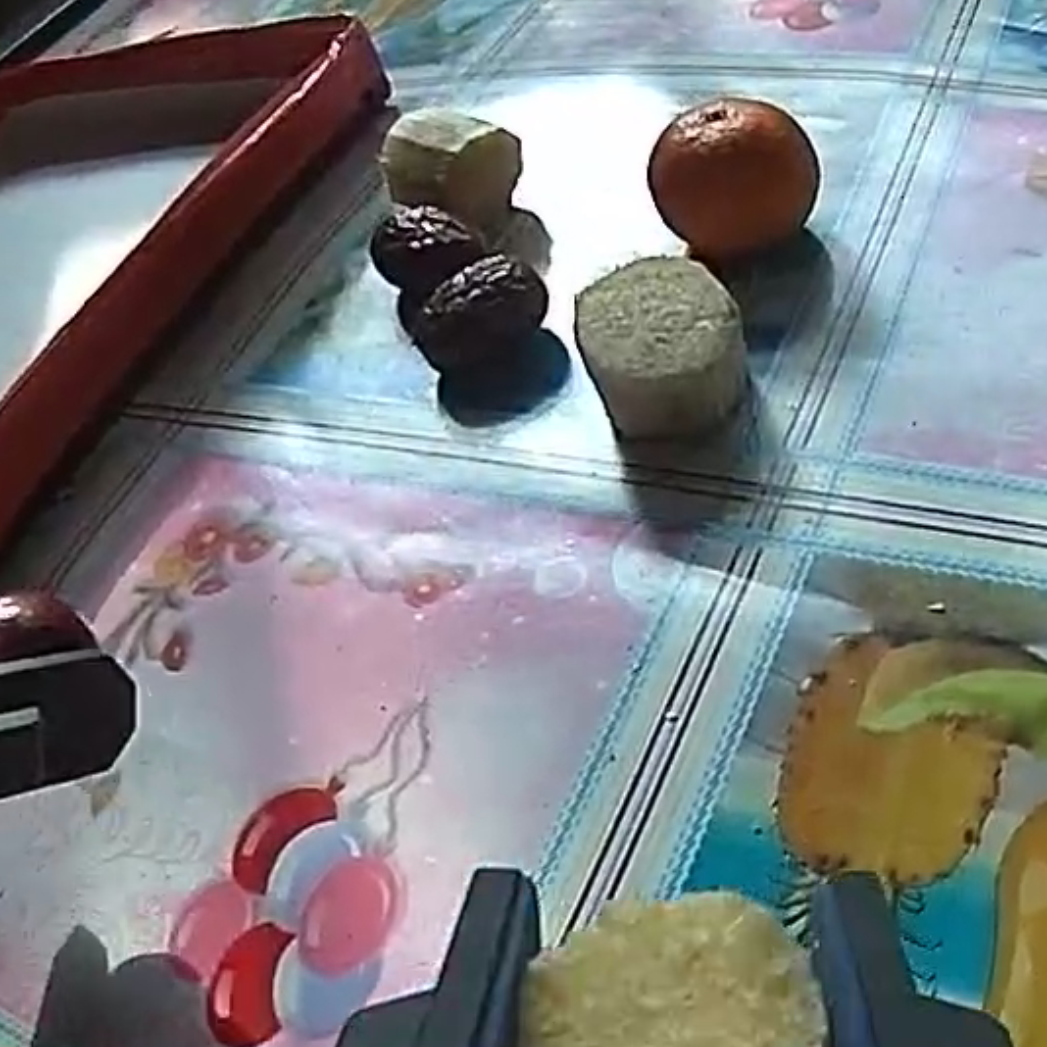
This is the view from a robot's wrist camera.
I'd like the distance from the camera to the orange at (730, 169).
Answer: around 23.8 centimeters
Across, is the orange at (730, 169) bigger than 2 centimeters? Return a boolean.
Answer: true
